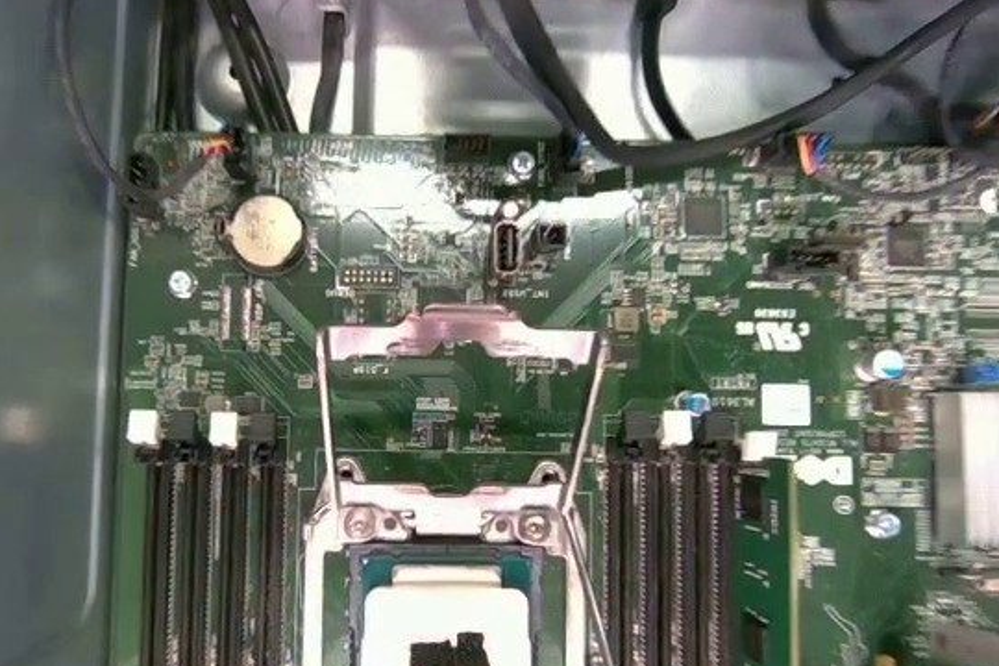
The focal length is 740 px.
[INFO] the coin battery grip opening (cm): 2.1
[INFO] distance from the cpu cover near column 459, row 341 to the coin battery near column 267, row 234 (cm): 6.0
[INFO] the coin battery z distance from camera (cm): 20.0
